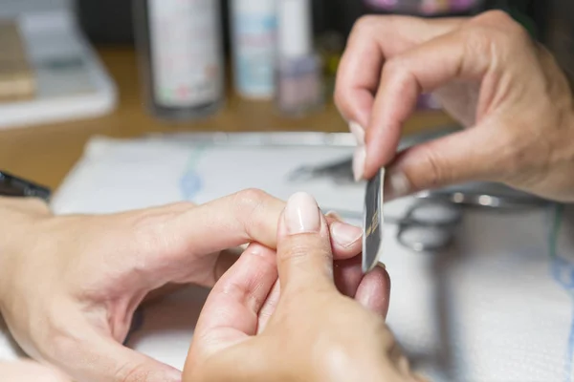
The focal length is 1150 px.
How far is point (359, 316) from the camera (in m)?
0.411
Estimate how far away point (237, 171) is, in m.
0.685
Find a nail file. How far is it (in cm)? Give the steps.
Location: (372, 222)
Endpoints: (367, 271), (379, 170)
Apparent size = sqrt((379 - 367)**2 + (271 - 170)**2) = 102 px
True size ~ 4.2 cm
Depth = focal length * true size / apparent size = 1150 * 4.2 / 102 = 47.4 cm
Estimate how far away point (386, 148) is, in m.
0.551
